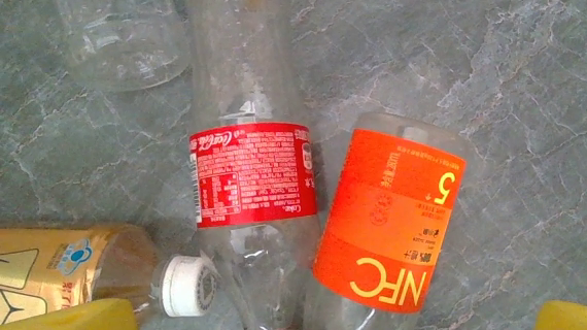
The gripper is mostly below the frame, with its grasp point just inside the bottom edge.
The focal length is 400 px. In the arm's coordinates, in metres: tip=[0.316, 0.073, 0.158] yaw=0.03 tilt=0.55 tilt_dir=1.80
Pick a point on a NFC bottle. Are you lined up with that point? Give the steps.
NFC bottle: at (391, 223)
Going straight down, the gripper lands at: (358, 263)
Gap right in the picture ≈ 0.016 m
Gap up in the picture ≈ 0.019 m
Picture right, in the arm's axes = (cos(yaw), sin(yaw)) = (cos(0.03), sin(0.03)) = (1.000, 0.030)
Picture up, in the arm's axes = (-sin(yaw), cos(yaw)) = (-0.030, 1.000)
Move = gap right * picture right + gap up * picture up = 0.016 * (1.000, 0.030) + 0.019 * (-0.030, 1.000) = (0.015, 0.019) m
New position = tip + move = (0.316, 0.073) + (0.015, 0.019) = (0.331, 0.092) m
Distance to move = sqrt(0.015^2 + 0.019^2) = 0.024 m
Lined up (within 0.02 m)? 0.024 >= 0.02, so no
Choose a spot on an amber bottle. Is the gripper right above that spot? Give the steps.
Amber bottle: at (113, 265)
Going straight down, the gripper lands at: (358, 263)
Gap right in the picture ≈ -0.118 m
Gap up in the picture ≈ -0.002 m
Picture right, in the arm's axes = (cos(yaw), sin(yaw)) = (cos(0.03), sin(0.03)) = (1.000, 0.030)
Picture up, in the arm's axes = (-sin(yaw), cos(yaw)) = (-0.030, 1.000)
Move = gap right * picture right + gap up * picture up = -0.118 * (1.000, 0.030) + (-0.002) * (-0.030, 1.000) = (-0.118, -0.006) m
New position = tip + move = (0.316, 0.073) + (-0.118, -0.006) = (0.198, 0.067) m
Distance to move = sqrt((-0.118)^2 + (-0.006)^2) = 0.118 m
Lined up (within 0.02 m)? 0.118 >= 0.02, so no
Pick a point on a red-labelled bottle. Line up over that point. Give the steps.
Red-labelled bottle: at (250, 187)
Going straight down, the gripper lands at: (358, 263)
Gap right in the picture ≈ -0.048 m
Gap up in the picture ≈ 0.034 m
Picture right, in the arm's axes = (cos(yaw), sin(yaw)) = (cos(0.03), sin(0.03)) = (1.000, 0.030)
Picture up, in the arm's axes = (-sin(yaw), cos(yaw)) = (-0.030, 1.000)
Move = gap right * picture right + gap up * picture up = -0.048 * (1.000, 0.030) + 0.034 * (-0.030, 1.000) = (-0.049, 0.033) m
New position = tip + move = (0.316, 0.073) + (-0.049, 0.033) = (0.267, 0.106) m
Distance to move = sqrt((-0.049)^2 + 0.033^2) = 0.059 m
Lined up before moving (within 0.02 m)? 0.059 >= 0.02, so no
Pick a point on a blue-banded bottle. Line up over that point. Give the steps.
Blue-banded bottle: at (103, 6)
Going straight down, the gripper lands at: (358, 263)
Gap right in the picture ≈ -0.124 m
Gap up in the picture ≈ 0.124 m
Picture right, in the arm's axes = (cos(yaw), sin(yaw)) = (cos(0.03), sin(0.03)) = (1.000, 0.030)
Picture up, in the arm's axes = (-sin(yaw), cos(yaw)) = (-0.030, 1.000)
Move = gap right * picture right + gap up * picture up = -0.124 * (1.000, 0.030) + 0.124 * (-0.030, 1.000) = (-0.128, 0.120) m
New position = tip + move = (0.316, 0.073) + (-0.128, 0.120) = (0.188, 0.193) m
Distance to move = sqrt((-0.128)^2 + 0.120^2) = 0.175 m
Lined up before moving (within 0.02 m)? 0.175 >= 0.02, so no
